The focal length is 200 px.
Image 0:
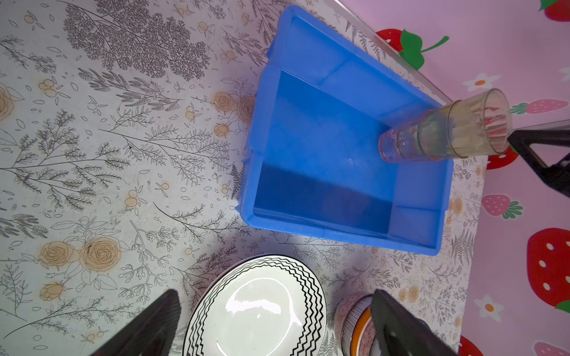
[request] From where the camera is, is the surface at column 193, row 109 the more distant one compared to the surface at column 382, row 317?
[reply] Yes
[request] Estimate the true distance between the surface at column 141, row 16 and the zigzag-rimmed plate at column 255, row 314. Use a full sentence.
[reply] The vector from the surface at column 141, row 16 to the zigzag-rimmed plate at column 255, row 314 has a length of 41.6 centimetres.
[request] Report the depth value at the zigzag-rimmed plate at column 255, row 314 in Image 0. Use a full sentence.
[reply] The z-distance from the camera to the zigzag-rimmed plate at column 255, row 314 in Image 0 is 30.5 centimetres.
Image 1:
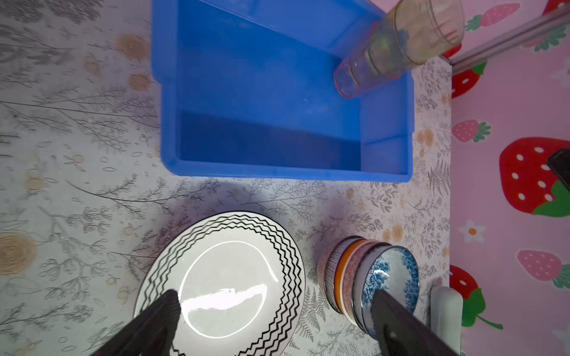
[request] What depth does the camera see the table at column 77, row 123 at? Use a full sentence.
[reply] The table at column 77, row 123 has a depth from the camera of 21.9 centimetres.
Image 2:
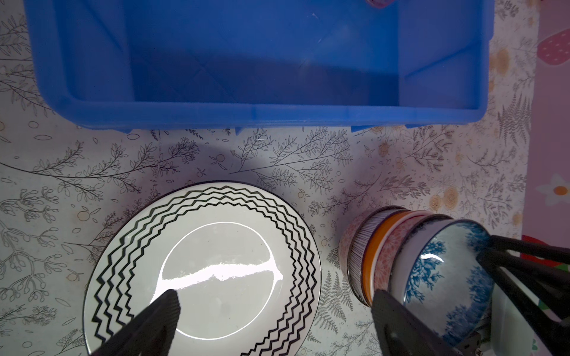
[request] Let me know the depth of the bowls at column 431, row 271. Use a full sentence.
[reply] The camera's distance to the bowls at column 431, row 271 comes out to 21.8 centimetres.
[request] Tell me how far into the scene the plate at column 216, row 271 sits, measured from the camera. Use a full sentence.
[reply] From the look of it, the plate at column 216, row 271 is 21.4 centimetres from the camera.
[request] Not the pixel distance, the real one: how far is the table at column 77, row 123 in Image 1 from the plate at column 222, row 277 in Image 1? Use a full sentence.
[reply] The plate at column 222, row 277 in Image 1 lies at a distance from the table at column 77, row 123 in Image 1 of about 23.8 centimetres.
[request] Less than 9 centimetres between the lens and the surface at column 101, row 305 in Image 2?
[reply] No
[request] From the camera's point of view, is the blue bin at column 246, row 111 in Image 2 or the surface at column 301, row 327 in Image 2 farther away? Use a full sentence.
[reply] As for the surface at column 301, row 327 in Image 2 and the blue bin at column 246, row 111 in Image 2, the farther away is the surface at column 301, row 327 in Image 2.
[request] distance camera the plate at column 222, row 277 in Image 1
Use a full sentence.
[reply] From the look of it, the plate at column 222, row 277 in Image 1 is 27.1 centimetres from the camera.
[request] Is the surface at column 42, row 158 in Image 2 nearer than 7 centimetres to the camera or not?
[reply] No
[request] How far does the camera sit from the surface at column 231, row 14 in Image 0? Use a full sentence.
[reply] The surface at column 231, row 14 in Image 0 has a depth from the camera of 29.9 centimetres.
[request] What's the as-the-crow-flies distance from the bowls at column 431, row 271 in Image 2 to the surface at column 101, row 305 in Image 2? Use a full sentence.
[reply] As the crow flies, the bowls at column 431, row 271 in Image 2 to the surface at column 101, row 305 in Image 2 is 31.5 centimetres.
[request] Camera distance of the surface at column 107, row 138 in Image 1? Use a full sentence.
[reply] Measured from the camera, the surface at column 107, row 138 in Image 1 is 23.1 centimetres away.
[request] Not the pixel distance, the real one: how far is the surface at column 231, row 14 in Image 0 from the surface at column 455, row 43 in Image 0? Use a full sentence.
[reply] Measured in 3D, the distance from the surface at column 231, row 14 in Image 0 to the surface at column 455, row 43 in Image 0 is 45.9 centimetres.
